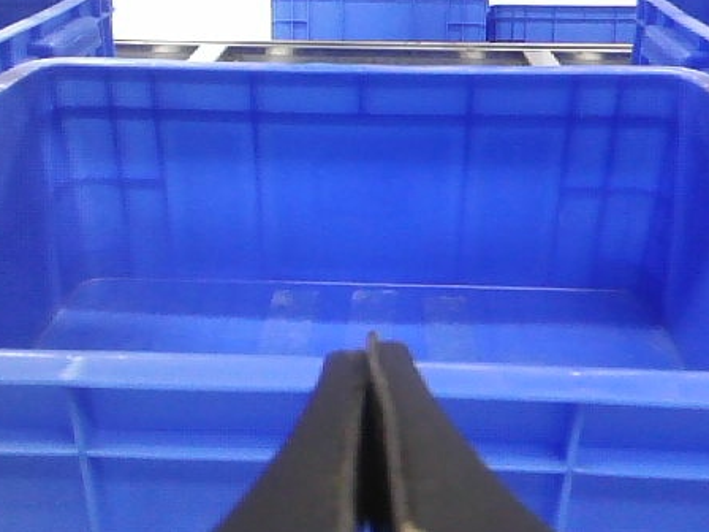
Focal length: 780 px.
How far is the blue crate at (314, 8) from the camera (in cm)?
154.2
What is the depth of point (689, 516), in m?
0.23
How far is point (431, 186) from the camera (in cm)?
52.4
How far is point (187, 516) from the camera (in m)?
0.24
